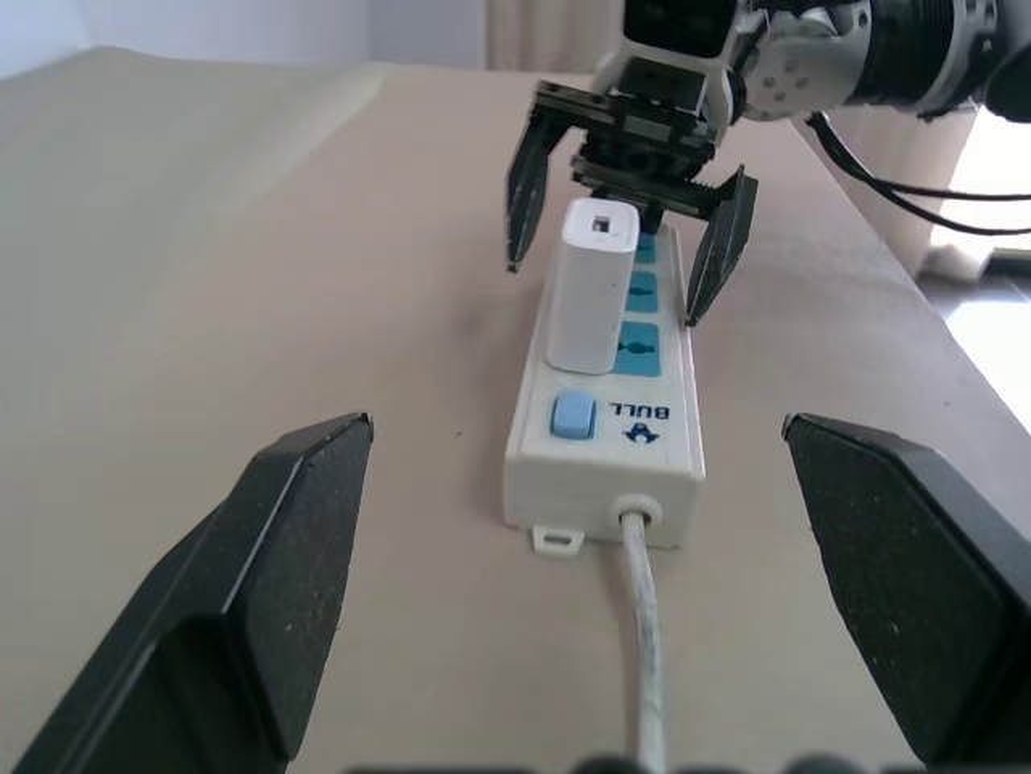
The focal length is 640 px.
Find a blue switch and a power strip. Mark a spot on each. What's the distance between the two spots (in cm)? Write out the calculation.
Blue switch: pixel (574, 407), depth ≈ 18.7 cm
Power strip: pixel (603, 447), depth ≈ 18.0 cm
Gap across the image ≈ 1.4 cm
Depth gap = 18.7 − 18.0 = 0.7 cm
Distance = √(gap across the image² + depth gap²) = √(1.4² + 0.7²) = 1.6 cm
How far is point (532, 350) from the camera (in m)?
0.216
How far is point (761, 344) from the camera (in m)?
0.280
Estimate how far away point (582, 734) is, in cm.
15.2
